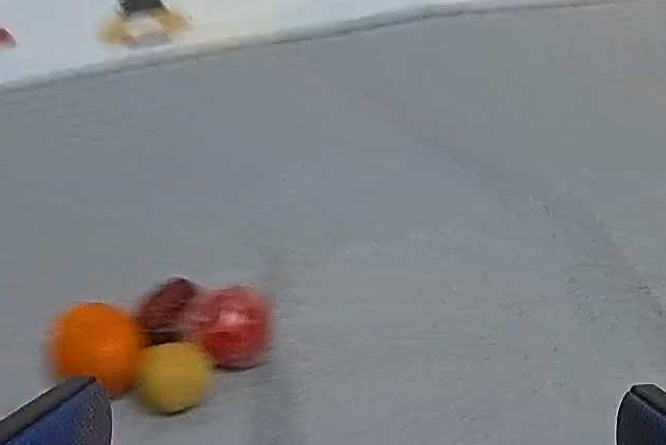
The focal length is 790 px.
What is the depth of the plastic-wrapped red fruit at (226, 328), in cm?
29.9
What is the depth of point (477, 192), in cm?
38.6
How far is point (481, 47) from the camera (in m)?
0.50
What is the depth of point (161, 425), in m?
0.27
